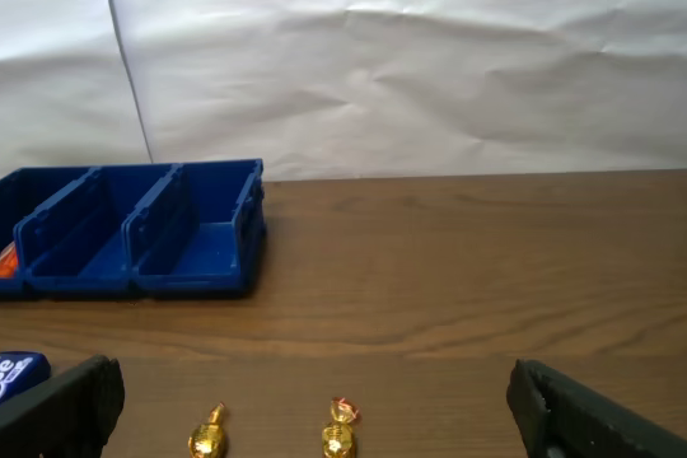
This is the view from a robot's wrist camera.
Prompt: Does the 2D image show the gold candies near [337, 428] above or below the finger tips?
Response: below

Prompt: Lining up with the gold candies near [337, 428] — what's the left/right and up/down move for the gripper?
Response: 0.9 cm right, 15.6 cm down

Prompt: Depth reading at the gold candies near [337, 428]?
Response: 25.9 cm

